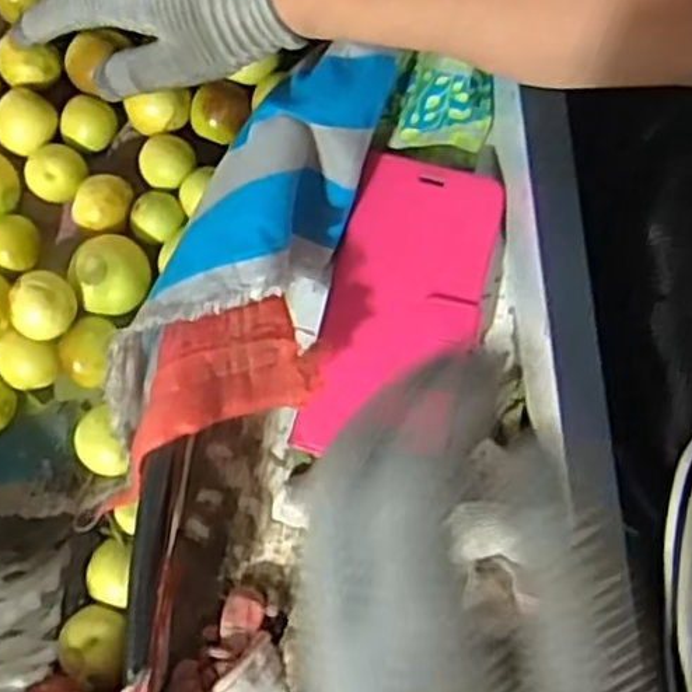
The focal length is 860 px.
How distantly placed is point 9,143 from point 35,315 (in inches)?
4.40

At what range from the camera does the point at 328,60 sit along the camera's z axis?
1.355ft

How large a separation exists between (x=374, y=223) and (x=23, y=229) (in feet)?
0.630

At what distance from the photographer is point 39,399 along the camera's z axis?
18.40 inches

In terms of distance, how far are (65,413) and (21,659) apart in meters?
0.128

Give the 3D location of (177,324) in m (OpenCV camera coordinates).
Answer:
(-0.079, -0.010, 0.396)

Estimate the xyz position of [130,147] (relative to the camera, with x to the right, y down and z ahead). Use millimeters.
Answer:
(-122, -113, 482)

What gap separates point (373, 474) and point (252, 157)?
0.259 m

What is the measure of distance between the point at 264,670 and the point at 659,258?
0.953 feet

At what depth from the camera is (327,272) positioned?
1.539 feet

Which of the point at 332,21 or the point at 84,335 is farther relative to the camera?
the point at 84,335

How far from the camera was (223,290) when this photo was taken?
401mm

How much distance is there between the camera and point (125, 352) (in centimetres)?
41.4

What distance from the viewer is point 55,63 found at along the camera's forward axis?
0.469 metres

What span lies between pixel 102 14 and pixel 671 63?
0.266m

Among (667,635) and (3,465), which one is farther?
(3,465)

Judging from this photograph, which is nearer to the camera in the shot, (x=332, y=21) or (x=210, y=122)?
(x=332, y=21)

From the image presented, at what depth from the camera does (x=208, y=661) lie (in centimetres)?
44.1

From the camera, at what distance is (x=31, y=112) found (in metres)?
0.466

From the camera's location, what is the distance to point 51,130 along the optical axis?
47.4 centimetres

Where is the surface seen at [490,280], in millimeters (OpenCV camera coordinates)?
(82, -37, 487)
